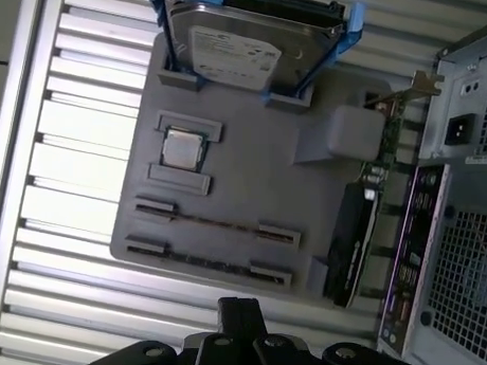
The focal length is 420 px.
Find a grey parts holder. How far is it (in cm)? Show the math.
Pixel: (247, 220)
Opposite edges: (225, 283), (264, 101)
Size in the image = √((264 - 225)² + (283 - 101)²) = 186 px
Real size ≈ 16.5 cm
Distance from the camera = focal length · real size / size in the image = 420 · 16.5 / 186 = 37.3 cm
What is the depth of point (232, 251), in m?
0.370
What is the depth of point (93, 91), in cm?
37.6
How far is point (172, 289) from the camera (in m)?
0.379
